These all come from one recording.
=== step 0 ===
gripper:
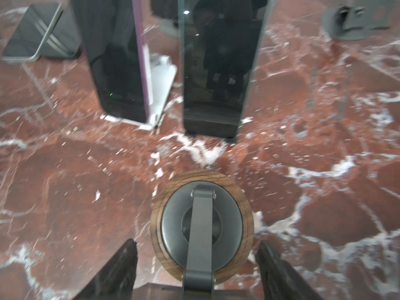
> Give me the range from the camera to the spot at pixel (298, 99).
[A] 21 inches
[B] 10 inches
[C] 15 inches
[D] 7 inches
B
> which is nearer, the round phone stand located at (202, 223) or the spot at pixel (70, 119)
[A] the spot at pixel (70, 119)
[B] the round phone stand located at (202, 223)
B
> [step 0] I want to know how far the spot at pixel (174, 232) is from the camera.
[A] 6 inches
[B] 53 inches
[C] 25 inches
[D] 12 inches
A
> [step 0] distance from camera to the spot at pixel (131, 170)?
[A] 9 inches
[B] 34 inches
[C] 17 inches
A
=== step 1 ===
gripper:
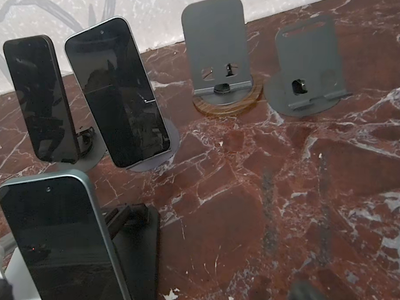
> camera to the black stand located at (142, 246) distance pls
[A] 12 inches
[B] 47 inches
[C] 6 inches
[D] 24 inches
A
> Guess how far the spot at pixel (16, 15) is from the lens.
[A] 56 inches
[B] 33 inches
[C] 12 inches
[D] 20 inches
D
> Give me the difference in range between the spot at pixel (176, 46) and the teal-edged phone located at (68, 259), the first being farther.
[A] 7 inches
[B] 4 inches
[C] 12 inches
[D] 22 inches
C
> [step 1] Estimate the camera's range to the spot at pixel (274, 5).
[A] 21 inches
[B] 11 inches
A
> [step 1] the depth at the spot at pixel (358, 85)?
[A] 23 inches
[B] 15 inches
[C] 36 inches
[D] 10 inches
B
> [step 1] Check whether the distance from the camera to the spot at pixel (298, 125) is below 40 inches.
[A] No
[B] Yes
B
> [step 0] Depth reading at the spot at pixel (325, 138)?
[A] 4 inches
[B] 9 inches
B
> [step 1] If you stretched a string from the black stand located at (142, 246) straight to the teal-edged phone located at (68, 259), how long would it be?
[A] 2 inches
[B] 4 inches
B
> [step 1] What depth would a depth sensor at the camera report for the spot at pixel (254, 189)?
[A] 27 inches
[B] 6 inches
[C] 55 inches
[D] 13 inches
D
